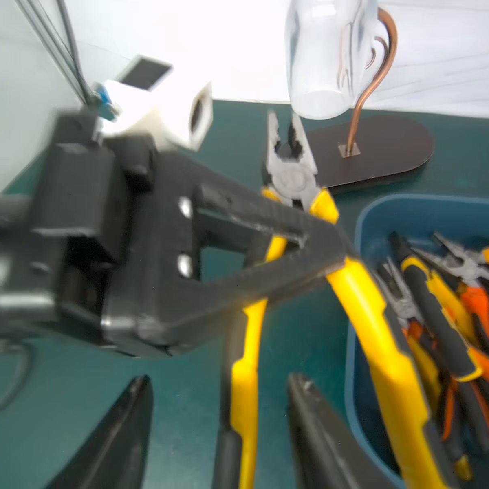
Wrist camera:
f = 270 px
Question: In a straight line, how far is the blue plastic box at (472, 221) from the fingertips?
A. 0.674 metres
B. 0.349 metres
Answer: B

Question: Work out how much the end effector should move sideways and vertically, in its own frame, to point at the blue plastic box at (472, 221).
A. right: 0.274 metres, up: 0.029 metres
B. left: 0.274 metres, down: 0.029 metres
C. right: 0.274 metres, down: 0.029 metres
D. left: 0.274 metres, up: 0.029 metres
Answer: C

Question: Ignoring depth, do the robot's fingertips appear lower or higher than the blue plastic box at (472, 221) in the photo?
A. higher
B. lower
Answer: B

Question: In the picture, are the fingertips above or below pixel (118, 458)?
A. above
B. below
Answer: A

